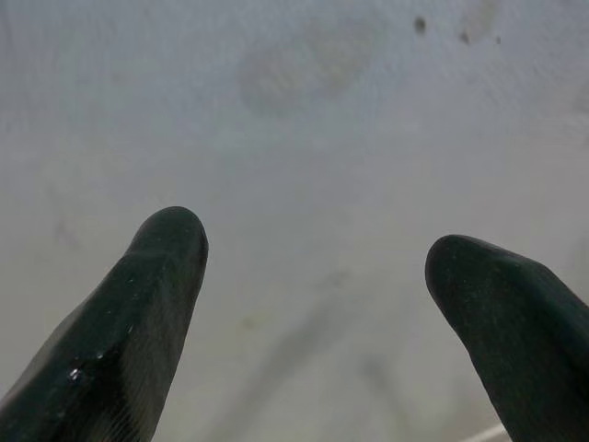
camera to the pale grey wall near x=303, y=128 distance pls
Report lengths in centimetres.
Approximately 19.1 centimetres
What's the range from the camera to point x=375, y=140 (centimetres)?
Approximately 21.1 centimetres
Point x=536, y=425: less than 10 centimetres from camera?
Yes
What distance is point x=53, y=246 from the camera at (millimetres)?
Approximately 176 millimetres
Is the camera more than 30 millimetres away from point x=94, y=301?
Yes
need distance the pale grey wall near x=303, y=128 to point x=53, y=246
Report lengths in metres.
Approximately 0.134 metres
